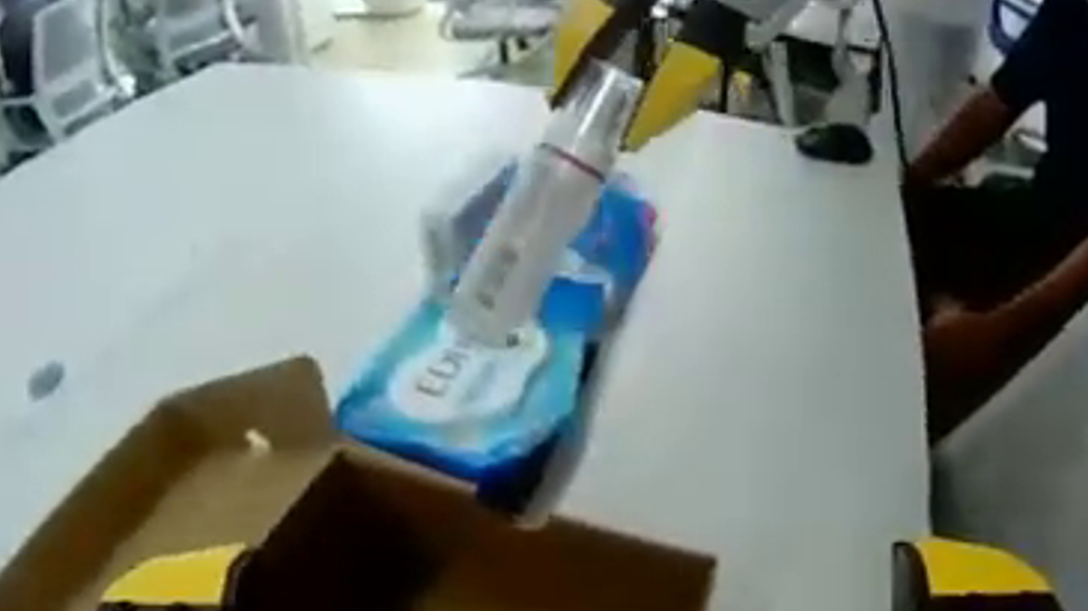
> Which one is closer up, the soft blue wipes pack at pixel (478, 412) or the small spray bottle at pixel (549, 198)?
The small spray bottle.
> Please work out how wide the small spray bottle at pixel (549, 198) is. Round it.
~3 cm.
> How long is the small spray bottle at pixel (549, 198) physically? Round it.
~12 cm.
